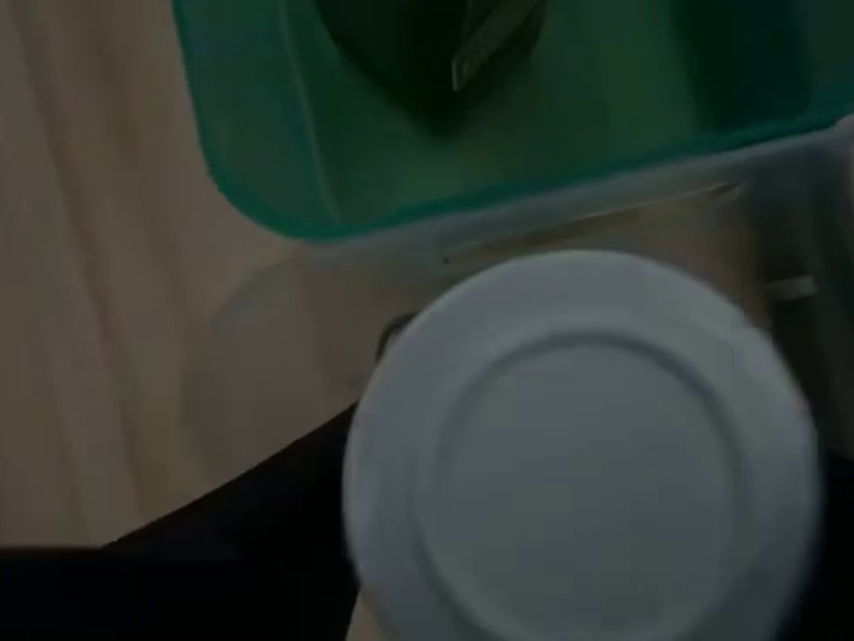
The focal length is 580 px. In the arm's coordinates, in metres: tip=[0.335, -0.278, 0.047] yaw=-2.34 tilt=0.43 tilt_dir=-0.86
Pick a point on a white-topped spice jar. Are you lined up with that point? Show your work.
White-topped spice jar: at (580, 444)
Spot straight below the gripper: (546, 421)
Error right in the picture ≈ -0.003 m
Error up in the picture ≈ 0.003 m
Picture right, in the arm's axes = (cos(yaw), sin(yaw)) = (cos(-2.34), sin(-2.34)) = (-0.696, -0.718)
Picture up, in the arm's axes = (-sin(yaw), cos(yaw)) = (0.718, -0.696)
Move = error right · picture right + error up · picture up = -0.003 · (-0.696, -0.718) + 0.003 · (0.718, -0.696) = (0.004, 0.000) m
Target = tip + move = (0.335, -0.278) + (0.004, 0.000) = (0.339, -0.278) m
Distance to move = √(0.004² + 0.000²) = 0.004 m
Lined up (within 0.02 m)? 0.004 < 0.02, so yes
